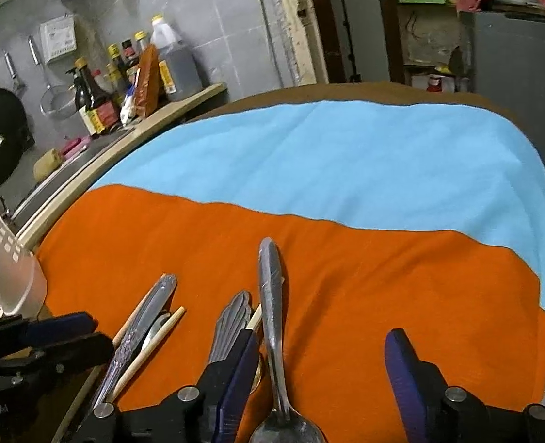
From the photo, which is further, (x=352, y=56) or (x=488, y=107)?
(x=352, y=56)

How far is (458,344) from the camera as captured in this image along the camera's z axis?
0.326 ft

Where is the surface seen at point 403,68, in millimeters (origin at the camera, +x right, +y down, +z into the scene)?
(729, -941, 1487)

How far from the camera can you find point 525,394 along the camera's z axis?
0.08 metres

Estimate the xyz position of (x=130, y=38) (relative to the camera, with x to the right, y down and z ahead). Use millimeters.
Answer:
(-478, -601, 752)

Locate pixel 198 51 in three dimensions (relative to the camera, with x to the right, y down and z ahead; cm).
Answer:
(-21.2, -45.5, 68.9)

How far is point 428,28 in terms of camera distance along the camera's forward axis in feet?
4.23

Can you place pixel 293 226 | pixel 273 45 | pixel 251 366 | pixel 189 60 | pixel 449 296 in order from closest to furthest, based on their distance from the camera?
pixel 251 366
pixel 449 296
pixel 293 226
pixel 273 45
pixel 189 60

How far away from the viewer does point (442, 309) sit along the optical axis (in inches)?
4.45

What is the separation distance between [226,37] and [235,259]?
25.84 inches

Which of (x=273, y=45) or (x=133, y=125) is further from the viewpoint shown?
(x=133, y=125)

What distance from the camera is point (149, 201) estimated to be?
0.27m

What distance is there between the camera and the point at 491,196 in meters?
0.14

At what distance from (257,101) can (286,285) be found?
0.935ft

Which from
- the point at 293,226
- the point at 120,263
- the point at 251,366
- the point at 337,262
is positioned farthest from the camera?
the point at 120,263

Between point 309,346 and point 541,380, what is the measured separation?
12.7cm

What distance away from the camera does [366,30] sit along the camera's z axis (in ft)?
4.72

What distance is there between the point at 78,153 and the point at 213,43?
540 millimetres

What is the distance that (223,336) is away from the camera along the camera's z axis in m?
0.14

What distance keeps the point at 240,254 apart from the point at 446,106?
0.690 ft

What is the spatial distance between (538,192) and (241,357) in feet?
0.70

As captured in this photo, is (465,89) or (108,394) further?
(465,89)

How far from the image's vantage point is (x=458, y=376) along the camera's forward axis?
90 millimetres
